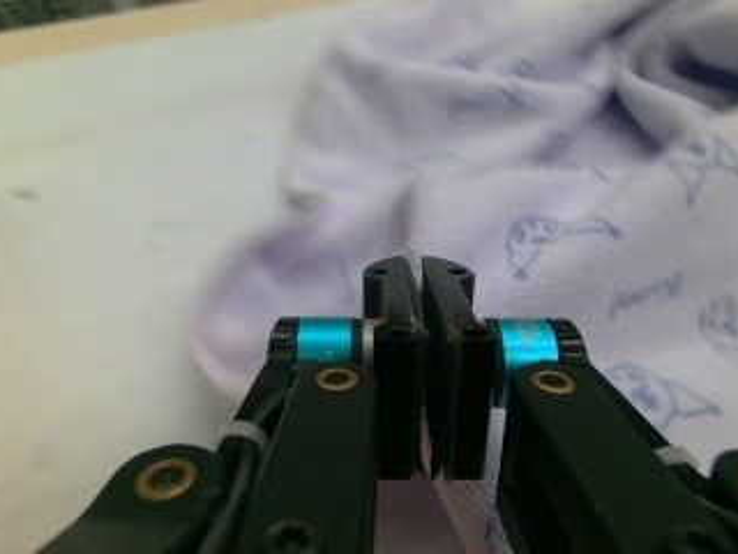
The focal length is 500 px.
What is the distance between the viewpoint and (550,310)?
137 mm

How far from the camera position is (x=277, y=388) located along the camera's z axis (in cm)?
7.9

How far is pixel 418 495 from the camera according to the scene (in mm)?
124

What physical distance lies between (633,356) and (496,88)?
12.1cm

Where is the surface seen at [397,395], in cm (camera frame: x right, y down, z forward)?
(0.5, 1.9, 8.1)

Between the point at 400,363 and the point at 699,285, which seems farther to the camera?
the point at 699,285

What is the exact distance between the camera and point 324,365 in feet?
0.248

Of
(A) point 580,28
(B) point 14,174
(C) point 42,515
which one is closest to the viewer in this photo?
(C) point 42,515

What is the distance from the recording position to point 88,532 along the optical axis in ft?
0.160

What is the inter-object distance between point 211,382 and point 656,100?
0.203 m

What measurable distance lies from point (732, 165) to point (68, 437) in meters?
0.215

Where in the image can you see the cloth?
(623, 174)

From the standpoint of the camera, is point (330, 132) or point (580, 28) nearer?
point (330, 132)

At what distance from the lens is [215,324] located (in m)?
0.146

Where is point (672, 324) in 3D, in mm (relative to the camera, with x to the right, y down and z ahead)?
(88, 14, 146)

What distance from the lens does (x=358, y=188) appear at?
0.184 m

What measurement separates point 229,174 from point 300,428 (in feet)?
0.482

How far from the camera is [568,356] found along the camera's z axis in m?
0.080
